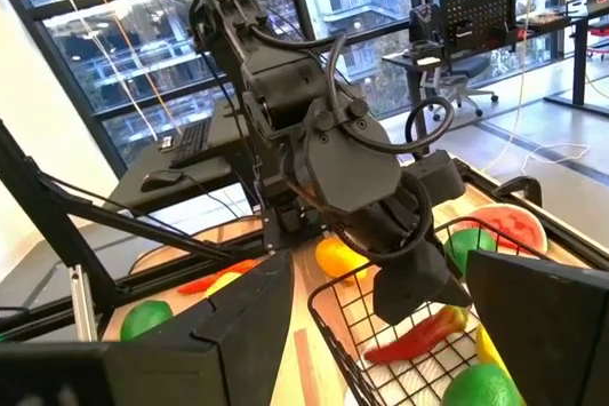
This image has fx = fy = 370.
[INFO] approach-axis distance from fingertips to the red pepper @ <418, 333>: 10.1 in
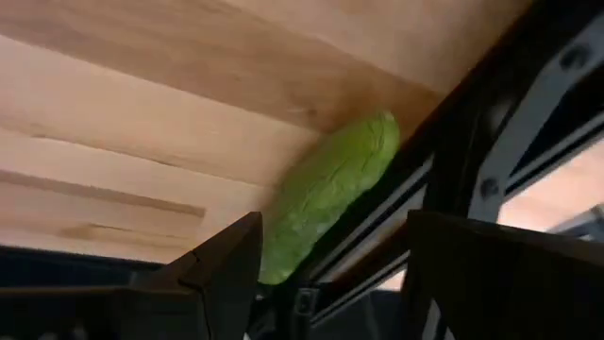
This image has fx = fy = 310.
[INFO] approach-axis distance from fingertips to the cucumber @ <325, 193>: 1.7 in
